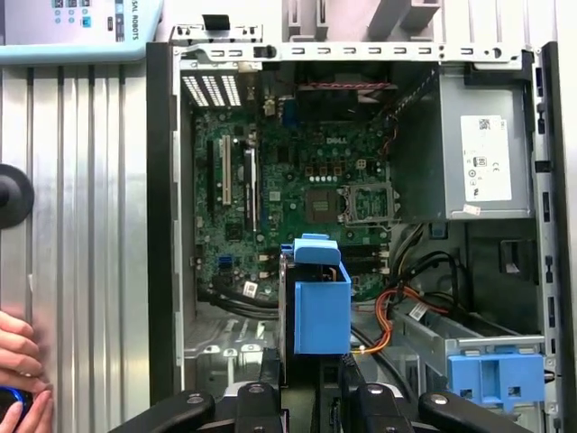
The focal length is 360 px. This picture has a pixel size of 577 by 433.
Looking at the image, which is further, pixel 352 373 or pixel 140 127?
pixel 140 127

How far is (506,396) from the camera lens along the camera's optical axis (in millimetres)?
299

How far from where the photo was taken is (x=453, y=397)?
10.8 cm

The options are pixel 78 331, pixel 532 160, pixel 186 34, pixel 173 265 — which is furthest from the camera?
pixel 78 331

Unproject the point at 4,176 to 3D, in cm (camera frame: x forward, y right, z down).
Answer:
(44.9, -36.3, -5.6)

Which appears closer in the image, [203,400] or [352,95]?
[203,400]

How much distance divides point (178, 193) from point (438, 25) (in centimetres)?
43.0

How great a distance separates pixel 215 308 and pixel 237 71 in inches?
11.05

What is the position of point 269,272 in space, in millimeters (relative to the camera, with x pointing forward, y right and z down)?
(433, -24, 63)

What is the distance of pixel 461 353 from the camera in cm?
30.8

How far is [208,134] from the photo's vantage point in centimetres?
45.2

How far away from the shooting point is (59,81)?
46.6cm

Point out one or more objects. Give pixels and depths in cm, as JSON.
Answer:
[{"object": "motherboard", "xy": [297, 179], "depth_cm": 45.4}, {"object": "slatted table", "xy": [90, 225], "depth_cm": 45.9}, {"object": "bare blue bracket", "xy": [496, 378], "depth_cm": 30.3}]

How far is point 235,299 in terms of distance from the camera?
0.379m

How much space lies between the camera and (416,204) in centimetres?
38.4

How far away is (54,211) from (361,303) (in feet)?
1.357

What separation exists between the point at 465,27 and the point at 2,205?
656 millimetres

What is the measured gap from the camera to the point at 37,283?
45.5 cm
